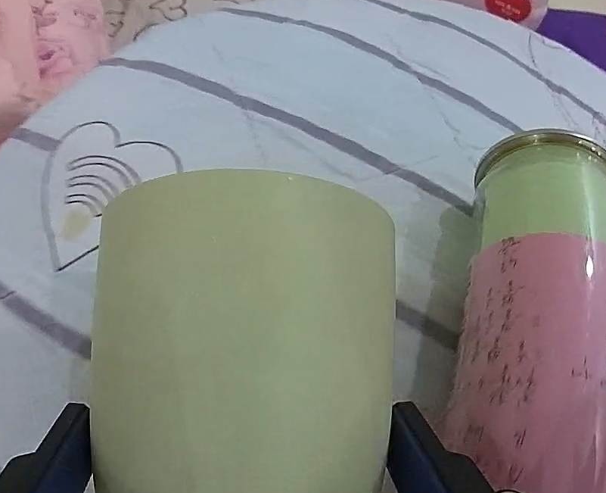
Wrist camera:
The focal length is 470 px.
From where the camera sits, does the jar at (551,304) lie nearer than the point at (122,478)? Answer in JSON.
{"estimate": false}

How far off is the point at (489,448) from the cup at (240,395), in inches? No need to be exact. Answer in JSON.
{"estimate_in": 3}

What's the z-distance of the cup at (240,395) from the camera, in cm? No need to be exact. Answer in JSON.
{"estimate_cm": 8}

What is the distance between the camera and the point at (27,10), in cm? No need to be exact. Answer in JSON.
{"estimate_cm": 56}

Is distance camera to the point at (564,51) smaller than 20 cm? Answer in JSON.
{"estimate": false}

